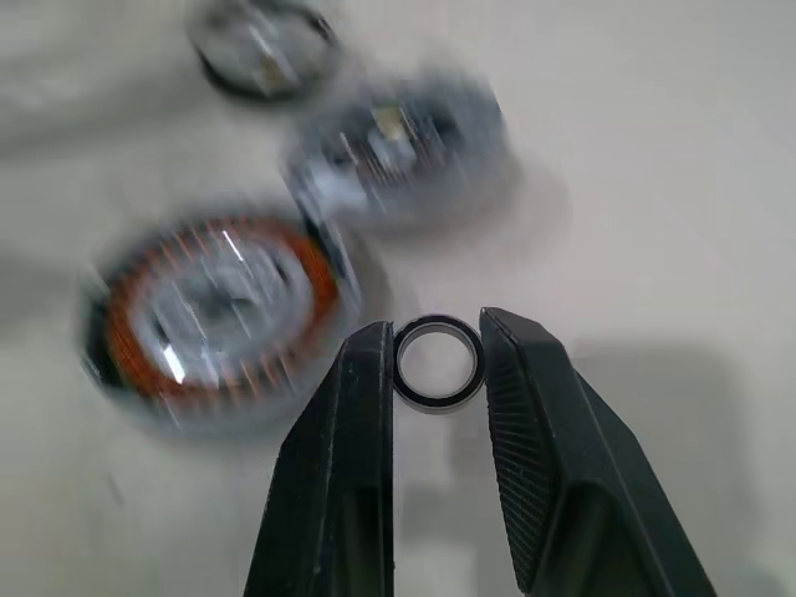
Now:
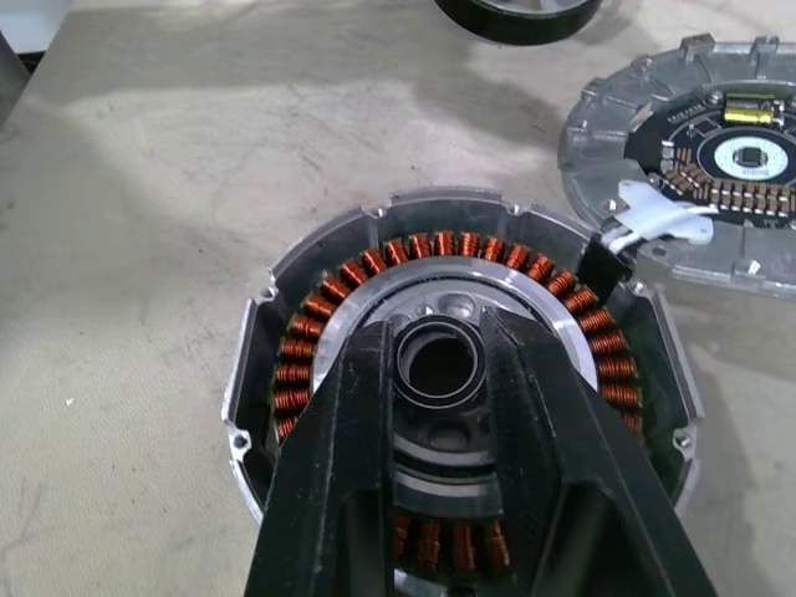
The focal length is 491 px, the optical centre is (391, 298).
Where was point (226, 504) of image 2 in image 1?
[87, 410]
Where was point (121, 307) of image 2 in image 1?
out of view
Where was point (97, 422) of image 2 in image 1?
out of view
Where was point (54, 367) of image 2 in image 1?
out of view
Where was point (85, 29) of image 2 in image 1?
out of view
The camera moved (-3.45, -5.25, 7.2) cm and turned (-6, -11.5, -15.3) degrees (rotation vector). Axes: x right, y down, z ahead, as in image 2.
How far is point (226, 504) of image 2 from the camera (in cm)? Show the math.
Same point in image 1: (87, 410)
Lens distortion: small
Without the rotation = (87, 410) rotated by (6, 11.5, 15.3) degrees = (201, 287)
Disparity in y = 287 - 504 = -217 px
Pixels from centre = 287 - 298 = -11 px
Depth = (focal length * move down - pixels from centre * move ahead) / disparity = (491 * (-5.25) - (-11) * 7.2) / (-217) = (-2577.75 - (-79.2)) / (-217) = -2498.55 / (-217) = 11.5 cm
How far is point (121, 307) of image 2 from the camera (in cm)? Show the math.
Same point in image 1: out of view, so can't triangulate
Estimated depth ~ 14.7 cm
